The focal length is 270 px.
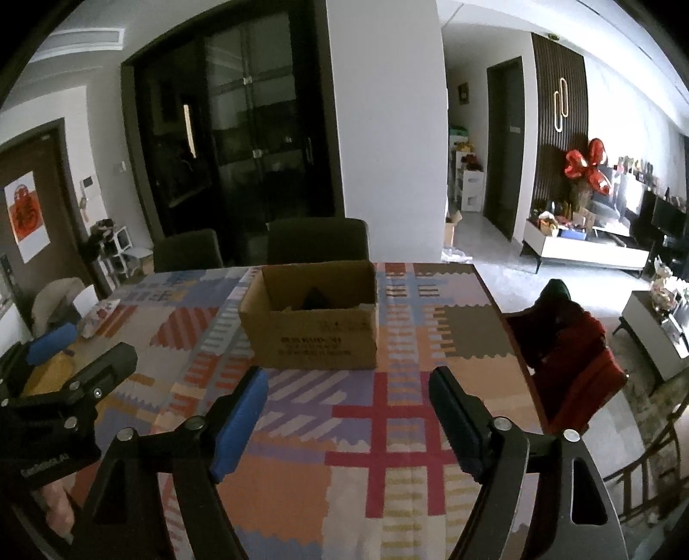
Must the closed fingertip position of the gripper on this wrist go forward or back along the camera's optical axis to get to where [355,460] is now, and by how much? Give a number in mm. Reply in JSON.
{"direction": "forward", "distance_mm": 217}

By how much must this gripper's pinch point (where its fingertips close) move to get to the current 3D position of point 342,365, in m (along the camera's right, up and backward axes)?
(-0.013, -0.090, -0.354)

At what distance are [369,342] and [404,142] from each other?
4.062 ft

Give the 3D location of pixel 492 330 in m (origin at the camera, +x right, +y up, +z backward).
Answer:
(0.327, -0.076, -0.538)

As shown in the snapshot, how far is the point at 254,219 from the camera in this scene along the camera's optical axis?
168.1cm

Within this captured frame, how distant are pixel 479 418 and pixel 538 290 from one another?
2.316m

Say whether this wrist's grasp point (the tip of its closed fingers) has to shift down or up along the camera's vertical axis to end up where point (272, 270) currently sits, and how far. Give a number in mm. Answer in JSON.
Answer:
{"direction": "up", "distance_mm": 90}

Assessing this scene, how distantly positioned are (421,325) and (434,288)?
0.156 metres

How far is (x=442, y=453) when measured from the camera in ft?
1.110

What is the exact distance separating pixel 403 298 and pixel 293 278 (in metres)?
0.284

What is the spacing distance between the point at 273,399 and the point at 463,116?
14.504 ft

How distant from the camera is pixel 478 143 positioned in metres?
2.921

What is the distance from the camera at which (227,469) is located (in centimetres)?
6.8

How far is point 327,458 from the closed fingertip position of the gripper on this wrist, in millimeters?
308

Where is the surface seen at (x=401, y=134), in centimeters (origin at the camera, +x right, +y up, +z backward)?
(28.2, 87.0, -121.3)

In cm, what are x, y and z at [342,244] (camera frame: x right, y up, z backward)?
(-2.0, 17.1, -86.7)

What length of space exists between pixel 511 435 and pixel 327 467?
1.169ft

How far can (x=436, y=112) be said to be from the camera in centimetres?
111.3

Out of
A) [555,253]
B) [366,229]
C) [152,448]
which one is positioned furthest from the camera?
[555,253]

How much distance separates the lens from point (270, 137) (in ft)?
4.427

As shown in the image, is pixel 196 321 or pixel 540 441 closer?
pixel 540 441

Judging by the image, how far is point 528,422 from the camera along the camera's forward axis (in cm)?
34.4

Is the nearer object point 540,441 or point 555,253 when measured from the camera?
point 540,441

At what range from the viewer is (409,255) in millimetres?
1648

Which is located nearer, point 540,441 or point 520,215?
point 540,441

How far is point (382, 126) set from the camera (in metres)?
1.195

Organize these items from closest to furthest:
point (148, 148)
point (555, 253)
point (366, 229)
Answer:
point (366, 229) → point (148, 148) → point (555, 253)
